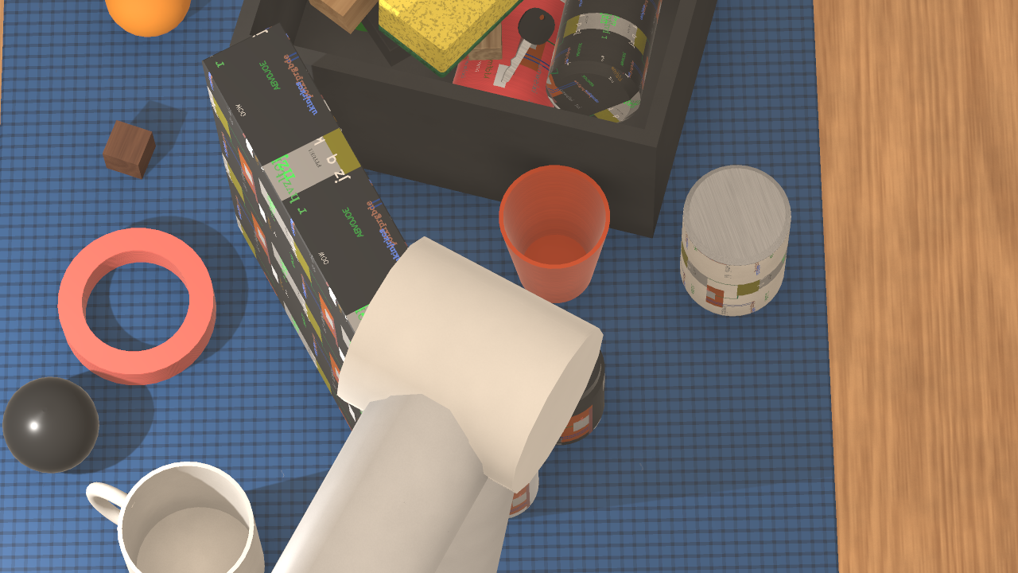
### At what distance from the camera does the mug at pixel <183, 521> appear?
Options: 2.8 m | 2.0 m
2.8 m

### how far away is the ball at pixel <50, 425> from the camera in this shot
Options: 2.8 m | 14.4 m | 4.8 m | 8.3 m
2.8 m

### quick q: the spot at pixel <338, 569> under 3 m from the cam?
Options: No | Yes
Yes

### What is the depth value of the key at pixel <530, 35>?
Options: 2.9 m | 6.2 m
2.9 m

